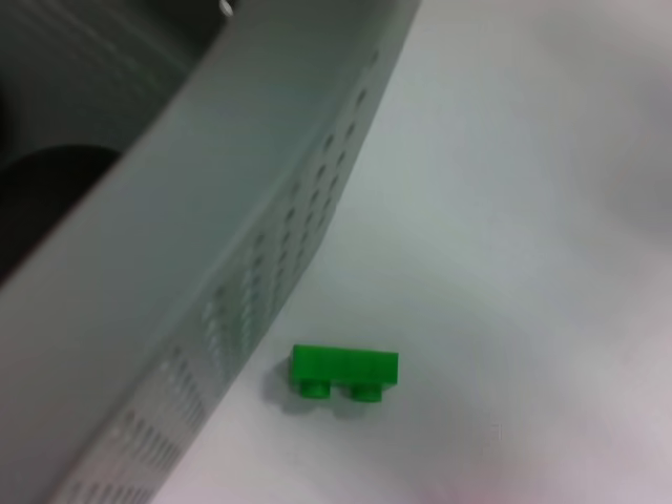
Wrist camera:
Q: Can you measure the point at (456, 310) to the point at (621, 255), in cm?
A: About 6.5 cm apart.
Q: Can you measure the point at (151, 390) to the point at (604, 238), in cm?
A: About 19.1 cm apart.
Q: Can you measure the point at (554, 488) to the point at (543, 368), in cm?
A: About 3.7 cm apart.
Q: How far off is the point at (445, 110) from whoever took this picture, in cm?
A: Around 23.9 cm.
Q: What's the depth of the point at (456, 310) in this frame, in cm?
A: It's roughly 21.3 cm from the lens.
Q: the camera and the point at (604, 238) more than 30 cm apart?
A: No.
